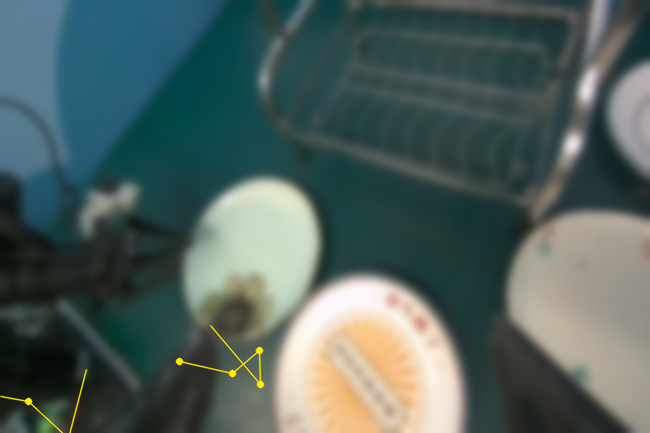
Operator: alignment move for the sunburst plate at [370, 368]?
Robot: 2.6 cm to the right; 22.2 cm down.
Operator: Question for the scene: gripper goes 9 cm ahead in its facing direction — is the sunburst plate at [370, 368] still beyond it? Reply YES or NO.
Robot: YES.
